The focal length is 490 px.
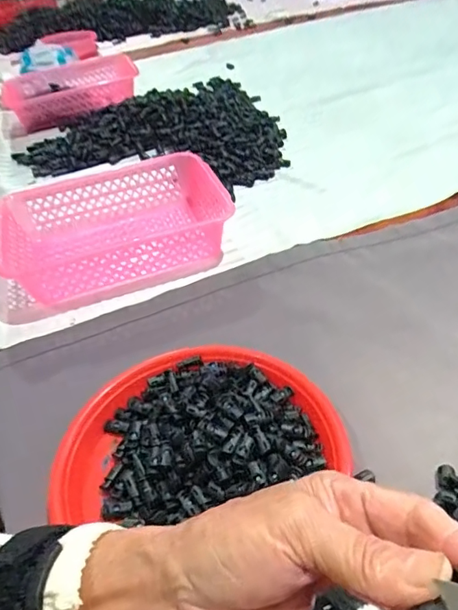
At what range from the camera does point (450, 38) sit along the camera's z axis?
1.449 metres

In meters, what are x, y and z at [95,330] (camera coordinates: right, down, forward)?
(-0.164, 0.032, 0.602)

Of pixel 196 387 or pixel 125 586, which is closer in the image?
pixel 125 586

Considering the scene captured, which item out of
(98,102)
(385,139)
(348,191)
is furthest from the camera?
(98,102)

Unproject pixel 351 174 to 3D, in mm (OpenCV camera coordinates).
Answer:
(210, -222, 836)

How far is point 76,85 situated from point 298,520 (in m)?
1.320

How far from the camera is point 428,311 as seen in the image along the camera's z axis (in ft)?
1.884

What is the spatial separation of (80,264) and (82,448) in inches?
9.53

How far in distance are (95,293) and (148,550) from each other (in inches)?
19.60

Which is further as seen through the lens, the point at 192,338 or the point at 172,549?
the point at 192,338

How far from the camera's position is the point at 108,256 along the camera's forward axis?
0.623 m

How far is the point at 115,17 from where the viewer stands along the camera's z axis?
1.641 m

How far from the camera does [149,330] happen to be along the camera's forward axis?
60.5cm

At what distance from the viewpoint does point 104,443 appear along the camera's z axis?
479 mm

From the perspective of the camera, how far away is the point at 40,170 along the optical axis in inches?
38.36

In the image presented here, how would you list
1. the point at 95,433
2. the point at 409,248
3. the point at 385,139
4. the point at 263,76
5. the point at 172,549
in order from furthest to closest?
1. the point at 263,76
2. the point at 385,139
3. the point at 409,248
4. the point at 95,433
5. the point at 172,549

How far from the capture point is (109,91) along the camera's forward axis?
1.171 m

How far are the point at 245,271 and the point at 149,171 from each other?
24.8cm

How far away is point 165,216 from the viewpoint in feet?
2.652

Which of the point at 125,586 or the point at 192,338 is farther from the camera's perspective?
the point at 192,338

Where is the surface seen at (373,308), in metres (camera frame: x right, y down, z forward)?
(0.174, 0.004, 0.588)

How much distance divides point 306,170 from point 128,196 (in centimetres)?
31.1

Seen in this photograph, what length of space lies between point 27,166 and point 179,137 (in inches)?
12.69
